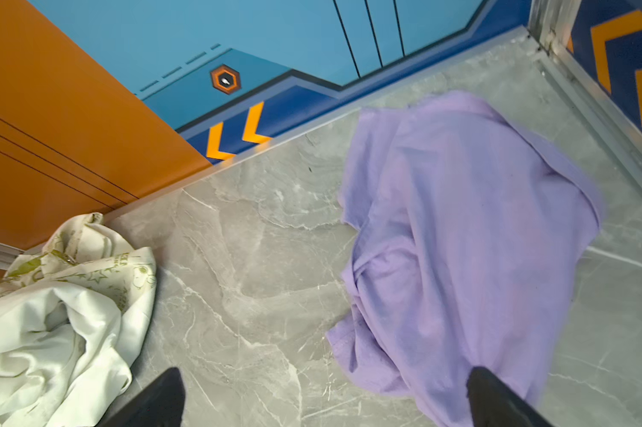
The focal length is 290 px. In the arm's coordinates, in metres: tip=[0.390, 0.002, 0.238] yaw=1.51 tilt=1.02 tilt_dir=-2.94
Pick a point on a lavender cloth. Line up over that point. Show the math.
Lavender cloth: at (473, 210)
Spot straight below the gripper: (408, 383)
Gap right in the picture ≈ 0.084 m
Gap up in the picture ≈ 0.138 m
Picture right, in the arm's axes = (cos(yaw), sin(yaw)) = (cos(1.51), sin(1.51)) = (0.061, 0.998)
Picture up, in the arm's axes = (-sin(yaw), cos(yaw)) = (-0.998, 0.061)
Move = gap right × picture right + gap up × picture up = 0.084 × (0.061, 0.998) + 0.138 × (-0.998, 0.061) = (-0.133, 0.092) m
Target = tip + move = (0.390, 0.002) + (-0.133, 0.092) = (0.257, 0.094) m
Length of the move = √((-0.133)² + 0.092²) = 0.162 m
Already lined up (within 0.02 m)? 0.162 ≥ 0.02, so no
